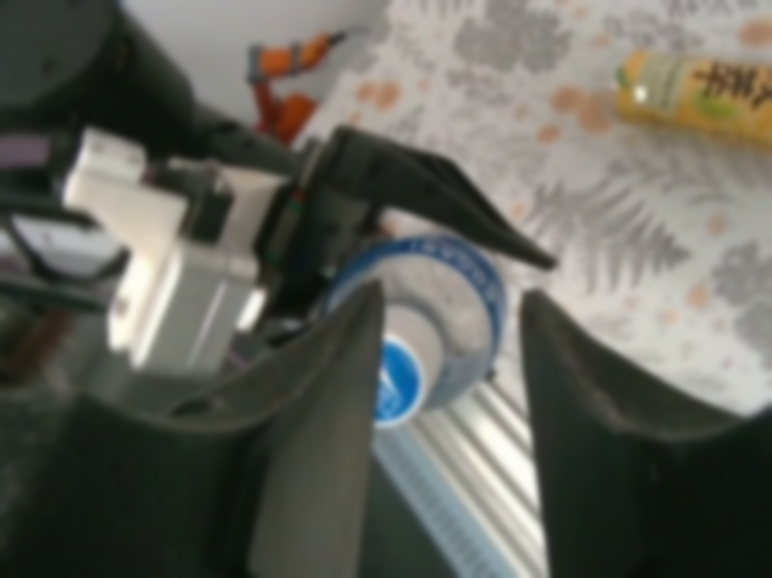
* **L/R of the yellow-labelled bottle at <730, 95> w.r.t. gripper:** Right
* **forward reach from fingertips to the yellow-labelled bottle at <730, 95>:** 267 millimeters
